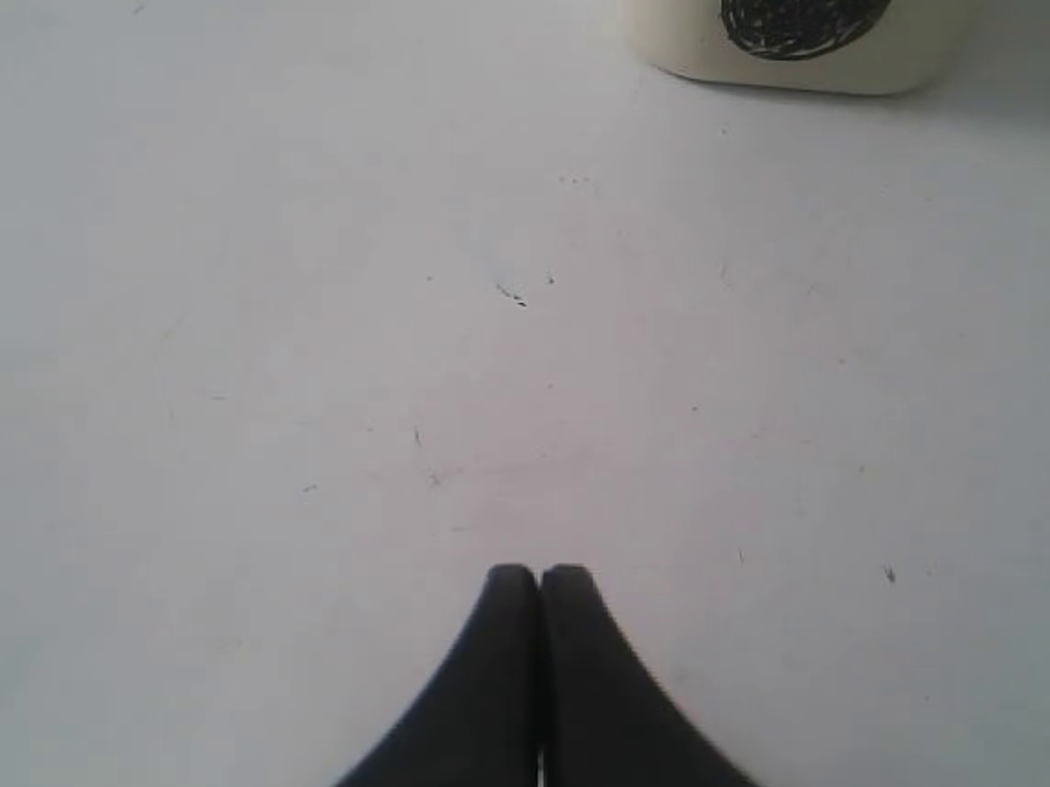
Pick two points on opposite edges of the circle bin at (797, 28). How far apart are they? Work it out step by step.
True size ~ 13.9 cm
Opposite edges: (630, 42), (957, 42)
Size in pixels = 957 - 630 = 327 px
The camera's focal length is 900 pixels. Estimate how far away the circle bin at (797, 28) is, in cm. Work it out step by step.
Depth = focal length * true size / size in pixels = 900 * 13.9 / 327 = 38.3 cm
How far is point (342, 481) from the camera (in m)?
0.258
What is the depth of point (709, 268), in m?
0.328
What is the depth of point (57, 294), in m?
0.300
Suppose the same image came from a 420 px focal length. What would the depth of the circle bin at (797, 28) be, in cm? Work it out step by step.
Depth = focal length * true size / size in pixels = 420 * 13.9 / 327 = 17.9 cm
